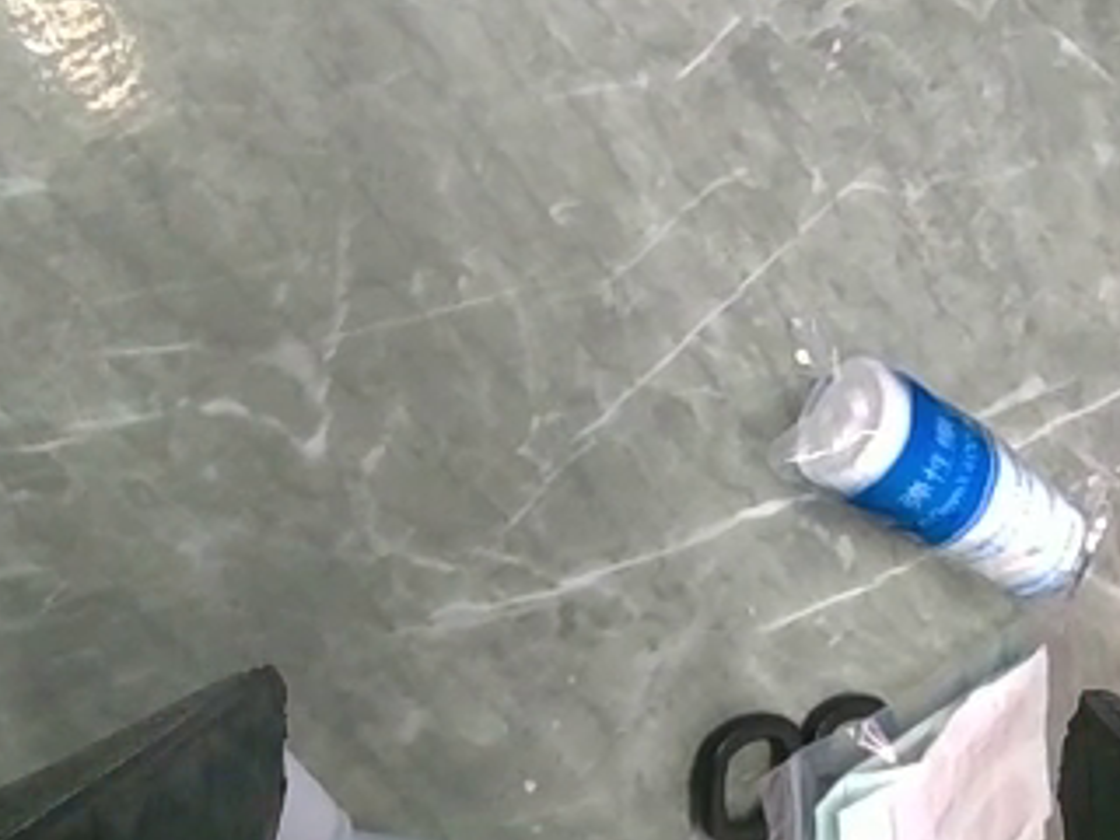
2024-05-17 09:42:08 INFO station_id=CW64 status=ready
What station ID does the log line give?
The station ID is CW64.

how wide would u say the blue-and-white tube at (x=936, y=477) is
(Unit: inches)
1.2 in

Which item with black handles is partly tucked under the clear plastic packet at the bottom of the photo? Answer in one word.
Scissors

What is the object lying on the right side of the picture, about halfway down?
It is a white roll with a blue printed band, wrapped in clear plastic.

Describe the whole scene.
A grey-green marbled surface with pale veins fills most of the view, with a bright reflection in the top left corner. A plastic-wrapped white and blue roll lies on the right, and below it are black looped handles beside a clear packet holding pale pink and green material. Dark gripper parts show at the bottom left and bottom right edges.

